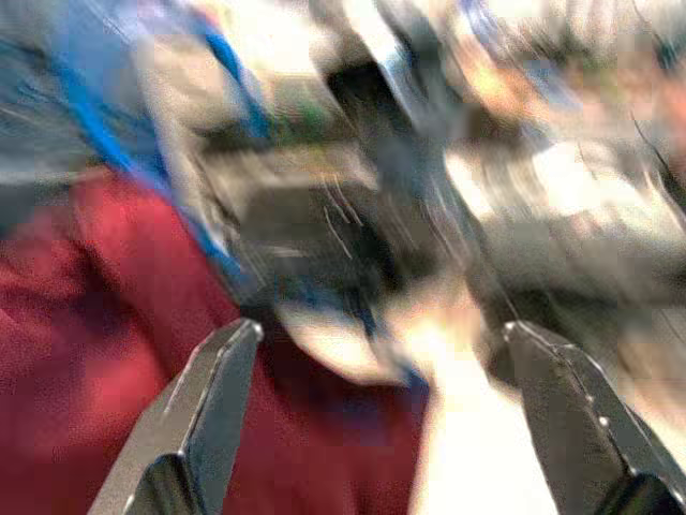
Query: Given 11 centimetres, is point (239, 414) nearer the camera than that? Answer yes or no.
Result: Yes.
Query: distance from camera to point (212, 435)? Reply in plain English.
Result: Looks like 7.5 centimetres.
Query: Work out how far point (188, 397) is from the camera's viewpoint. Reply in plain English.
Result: I'd estimate 7.6 centimetres.
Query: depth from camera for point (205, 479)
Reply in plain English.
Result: Estimated at 7.1 centimetres.
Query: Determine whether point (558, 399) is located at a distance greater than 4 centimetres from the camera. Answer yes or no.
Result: Yes.
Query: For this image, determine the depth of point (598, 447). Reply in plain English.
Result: 7.0 centimetres, roughly.
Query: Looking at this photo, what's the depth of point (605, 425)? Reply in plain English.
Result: Maybe 7.1 centimetres.
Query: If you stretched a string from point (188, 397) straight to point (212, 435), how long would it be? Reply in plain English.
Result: Roughly 0.8 centimetres in a straight line.
